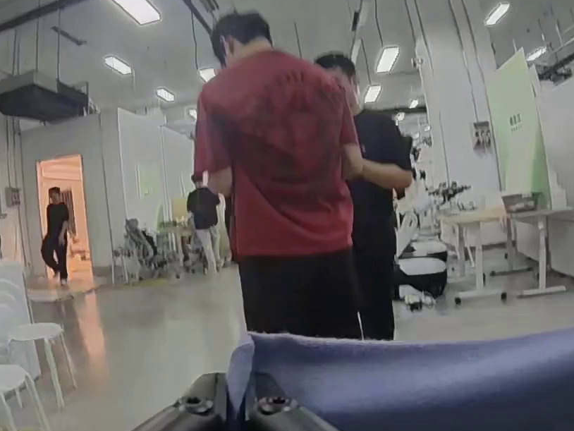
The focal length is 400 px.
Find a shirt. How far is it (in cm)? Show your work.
Location: (276, 120)
Edges: (276, 50), (276, 255)
Apparent size = 255 − 50 = 205 px
Real size ≈ 57.6 cm
Distance = focal length × real size ÷ apparent size = 400 × 57.6 ÷ 205 = 112.4 cm
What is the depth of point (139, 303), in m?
4.797
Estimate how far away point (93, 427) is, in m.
1.819
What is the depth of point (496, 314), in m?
2.622
